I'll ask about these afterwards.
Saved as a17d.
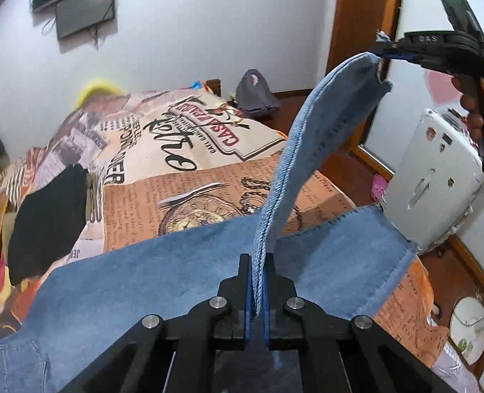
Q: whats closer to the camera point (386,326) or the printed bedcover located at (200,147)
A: point (386,326)
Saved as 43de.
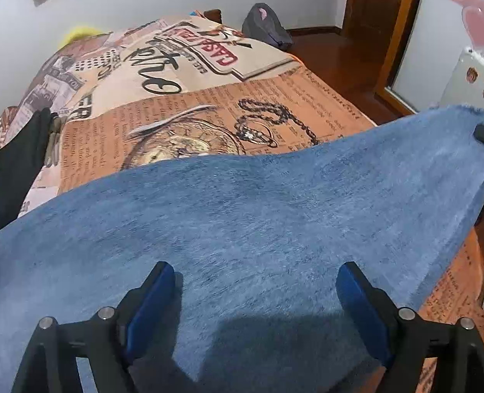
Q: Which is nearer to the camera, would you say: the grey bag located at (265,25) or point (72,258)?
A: point (72,258)
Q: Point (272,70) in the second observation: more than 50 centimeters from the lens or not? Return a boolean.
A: false
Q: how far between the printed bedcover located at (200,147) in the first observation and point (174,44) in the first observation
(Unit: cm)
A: 127.5 centimeters
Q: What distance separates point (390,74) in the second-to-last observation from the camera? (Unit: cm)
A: 83.7 centimeters
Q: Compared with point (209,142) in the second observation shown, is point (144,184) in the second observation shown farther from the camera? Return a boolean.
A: false
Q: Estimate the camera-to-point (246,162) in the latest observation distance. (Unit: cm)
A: 18.6 centimeters
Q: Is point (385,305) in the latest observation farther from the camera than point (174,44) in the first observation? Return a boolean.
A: false
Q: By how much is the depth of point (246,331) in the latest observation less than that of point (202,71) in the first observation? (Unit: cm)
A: 133.9 centimeters
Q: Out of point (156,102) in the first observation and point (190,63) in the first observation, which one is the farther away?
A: point (190,63) in the first observation
